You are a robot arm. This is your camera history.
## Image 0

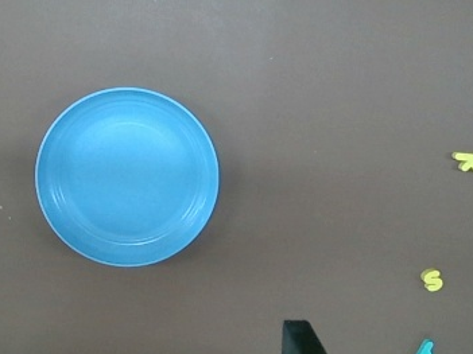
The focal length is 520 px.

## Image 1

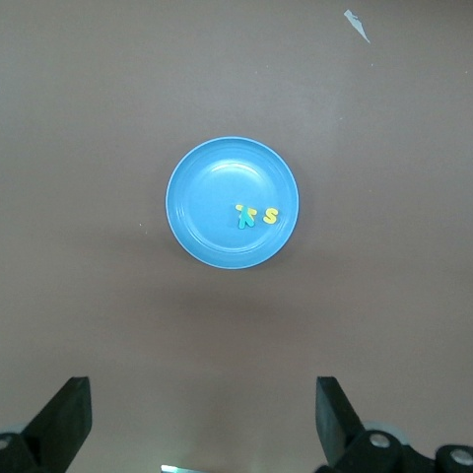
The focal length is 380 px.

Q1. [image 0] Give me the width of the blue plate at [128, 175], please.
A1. 19.9 centimeters

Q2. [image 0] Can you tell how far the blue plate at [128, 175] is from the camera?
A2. The camera is 58.2 centimeters from the blue plate at [128, 175].

